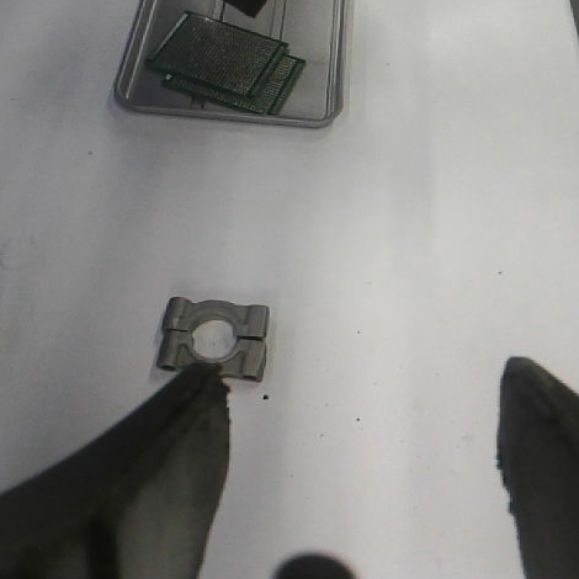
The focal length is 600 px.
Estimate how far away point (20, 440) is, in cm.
29.0
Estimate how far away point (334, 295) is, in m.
0.342
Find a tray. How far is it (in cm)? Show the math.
Location: (308, 20)
Edges: (125, 48), (344, 61)
Size in the image = sqrt((344 - 125)^2 + (61 - 48)^2) = 219 px
Real size: about 14.9 cm
Depth = focal length * real size / size in the image = 600 * 14.9 / 219 = 40.8 cm
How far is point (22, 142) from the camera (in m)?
0.376
